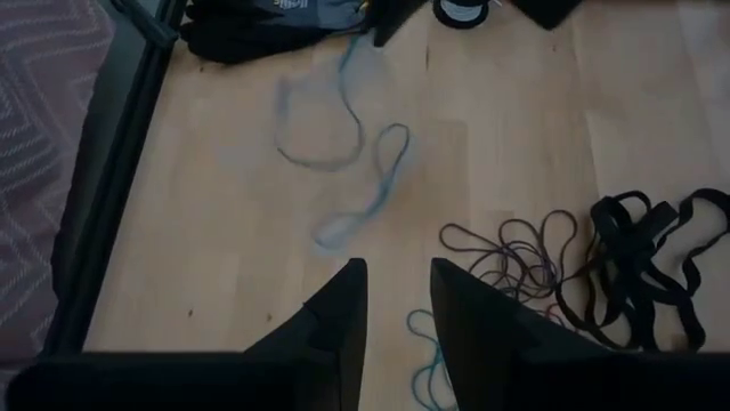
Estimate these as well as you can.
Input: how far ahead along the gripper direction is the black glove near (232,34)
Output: 36.1 centimetres.
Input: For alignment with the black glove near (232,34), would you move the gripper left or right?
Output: Left.
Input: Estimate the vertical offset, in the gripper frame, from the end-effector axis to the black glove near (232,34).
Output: Up by 9.9 centimetres.
